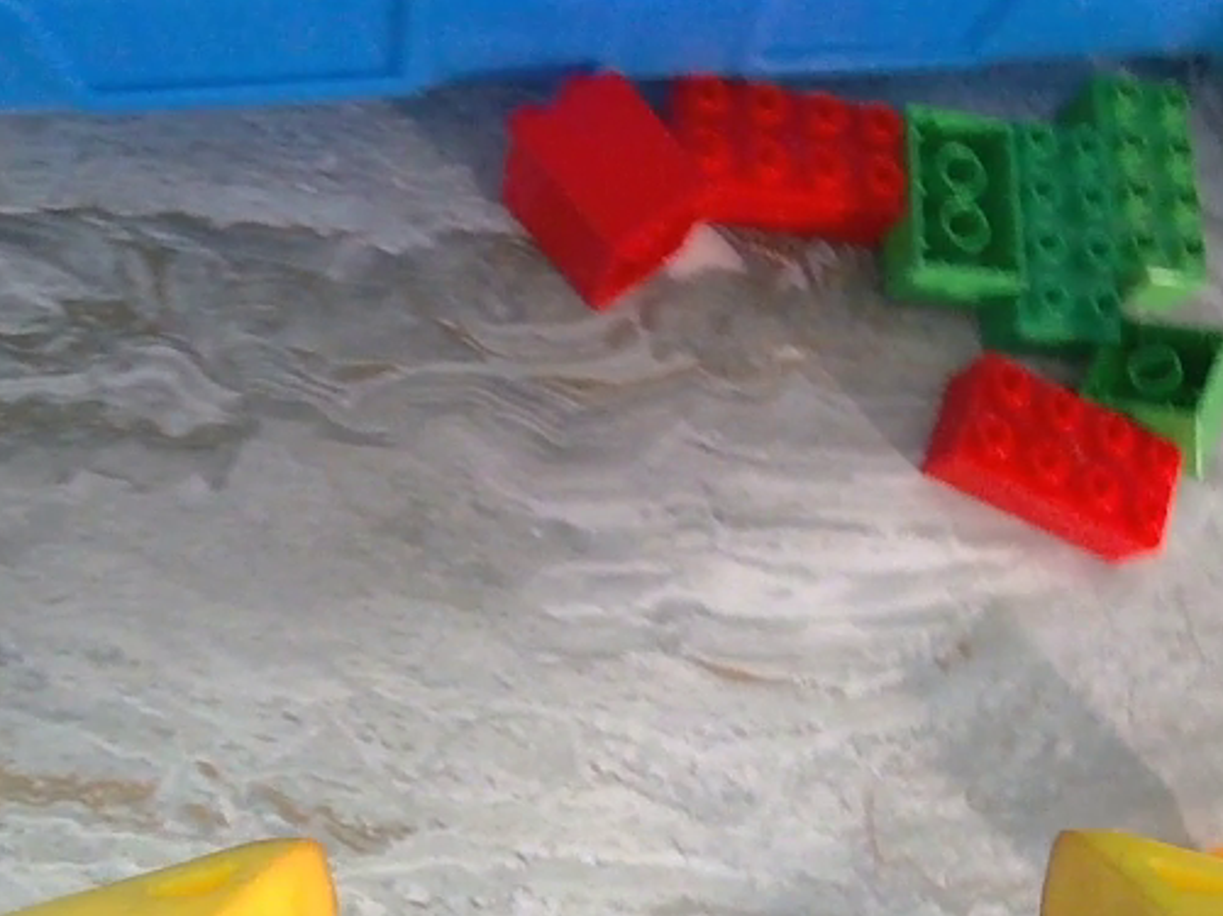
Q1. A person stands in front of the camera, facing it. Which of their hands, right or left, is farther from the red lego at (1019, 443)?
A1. right

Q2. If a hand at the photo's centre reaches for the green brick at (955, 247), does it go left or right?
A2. right

